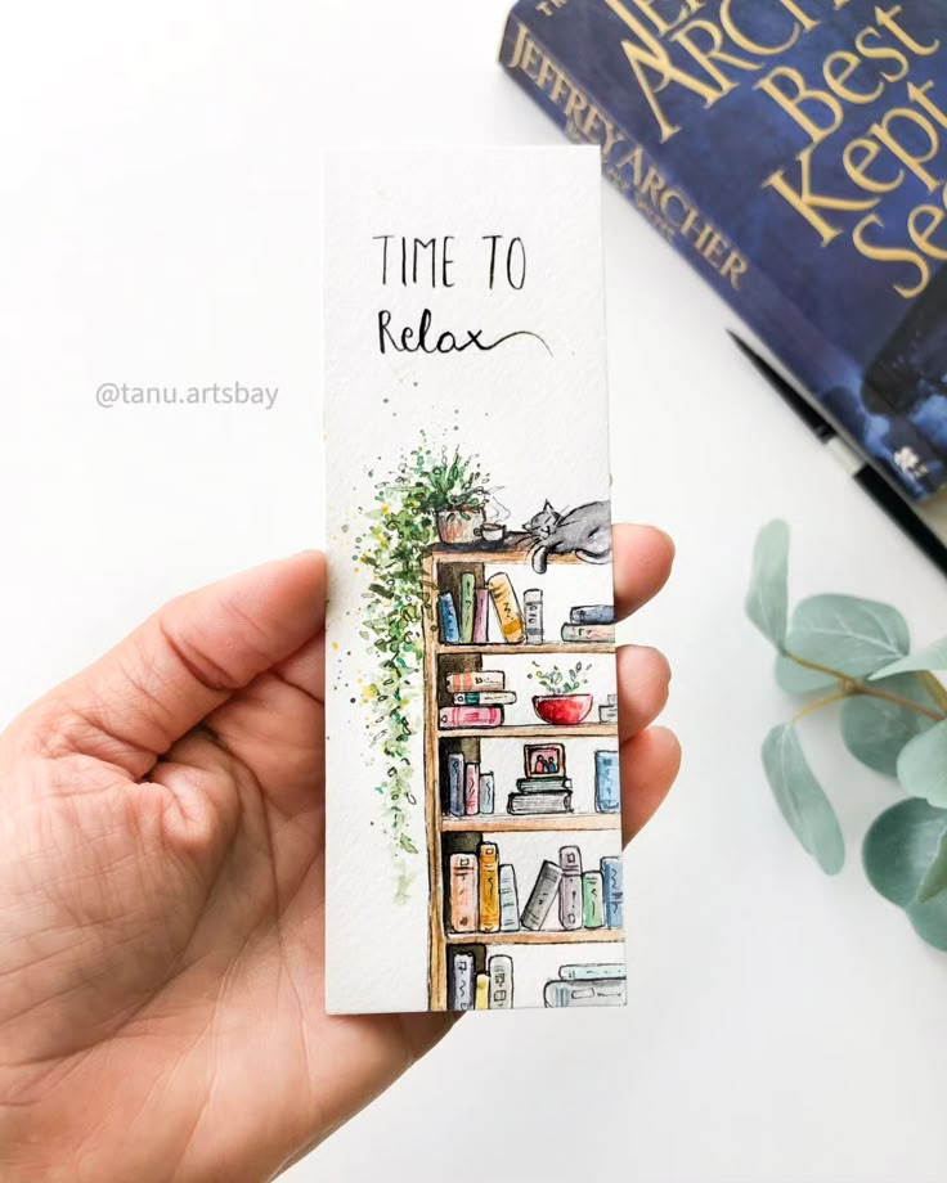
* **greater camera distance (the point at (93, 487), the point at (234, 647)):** point at (93, 487)
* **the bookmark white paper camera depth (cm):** 30.6
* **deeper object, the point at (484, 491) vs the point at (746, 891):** point at (746, 891)
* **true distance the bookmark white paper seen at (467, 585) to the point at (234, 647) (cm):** 4.5
